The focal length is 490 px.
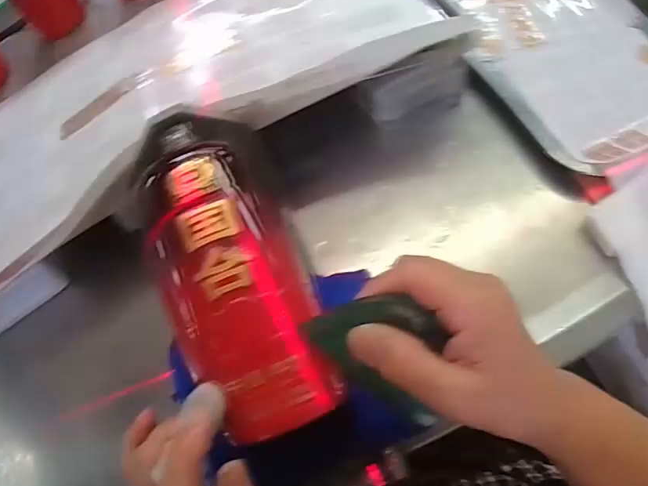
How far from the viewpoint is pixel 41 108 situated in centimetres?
42.4

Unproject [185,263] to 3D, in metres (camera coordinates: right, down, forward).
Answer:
(-0.071, 0.010, 0.240)

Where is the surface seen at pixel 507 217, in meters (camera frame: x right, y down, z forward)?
(0.147, -0.022, 0.370)

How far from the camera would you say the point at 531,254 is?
355mm

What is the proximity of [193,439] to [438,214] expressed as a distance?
0.256 m

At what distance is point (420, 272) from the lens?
0.219 m

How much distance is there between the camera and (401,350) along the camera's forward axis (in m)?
0.215

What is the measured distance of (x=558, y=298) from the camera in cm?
33.5

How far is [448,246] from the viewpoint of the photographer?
0.364 meters

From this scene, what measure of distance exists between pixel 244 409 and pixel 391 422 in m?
0.102

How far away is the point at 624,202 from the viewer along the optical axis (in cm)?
34.3

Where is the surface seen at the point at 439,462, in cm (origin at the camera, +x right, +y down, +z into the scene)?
(9.9, 19.0, 38.0)

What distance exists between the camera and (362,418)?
281mm

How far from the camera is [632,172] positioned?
349 millimetres
